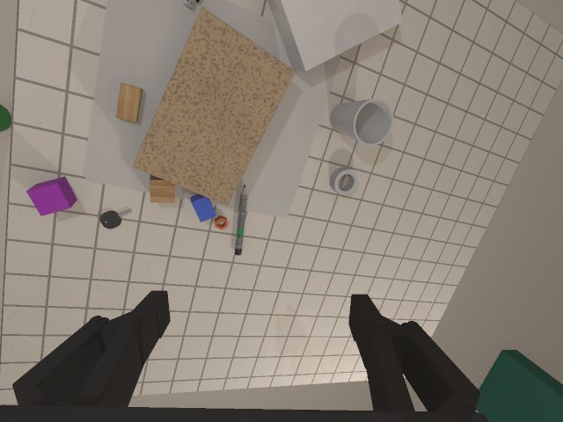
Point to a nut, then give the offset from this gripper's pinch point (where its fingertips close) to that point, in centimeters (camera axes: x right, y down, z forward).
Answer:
[222, 225], offset (-8.8, -2.8, 35.1)

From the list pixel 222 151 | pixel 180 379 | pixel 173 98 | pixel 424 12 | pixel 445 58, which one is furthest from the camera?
pixel 180 379

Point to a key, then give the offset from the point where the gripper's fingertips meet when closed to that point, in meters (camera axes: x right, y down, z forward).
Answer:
[113,218], offset (-0.239, -0.041, 0.293)

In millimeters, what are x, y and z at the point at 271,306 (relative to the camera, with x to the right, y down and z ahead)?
(-20, 191, 618)

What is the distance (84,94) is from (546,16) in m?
2.012

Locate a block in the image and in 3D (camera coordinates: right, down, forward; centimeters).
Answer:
(161, 191), at (-17.1, -2.8, 43.8)

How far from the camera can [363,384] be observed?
2031 mm

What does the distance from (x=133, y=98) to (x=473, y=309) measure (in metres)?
2.451

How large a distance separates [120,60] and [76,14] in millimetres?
62

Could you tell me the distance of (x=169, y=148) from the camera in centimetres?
39.8

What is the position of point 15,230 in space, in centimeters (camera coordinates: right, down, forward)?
(-36.9, 2.7, 42.7)

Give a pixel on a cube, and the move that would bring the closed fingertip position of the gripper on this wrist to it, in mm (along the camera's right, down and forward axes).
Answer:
(52, 196), offset (-282, -71, 229)

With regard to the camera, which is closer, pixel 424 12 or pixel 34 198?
pixel 34 198

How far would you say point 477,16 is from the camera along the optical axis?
0.537 meters

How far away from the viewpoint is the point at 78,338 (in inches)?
4.88

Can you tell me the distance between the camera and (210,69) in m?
0.381

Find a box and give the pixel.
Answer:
(213, 111)

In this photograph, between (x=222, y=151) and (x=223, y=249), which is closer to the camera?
(x=222, y=151)

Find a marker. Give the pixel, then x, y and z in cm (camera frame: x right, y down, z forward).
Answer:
(241, 221), at (-6.7, 1.8, 51.8)

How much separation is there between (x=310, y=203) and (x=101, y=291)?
378mm

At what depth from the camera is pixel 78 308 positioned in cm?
49.4

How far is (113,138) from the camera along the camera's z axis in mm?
425

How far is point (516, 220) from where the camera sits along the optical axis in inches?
76.24
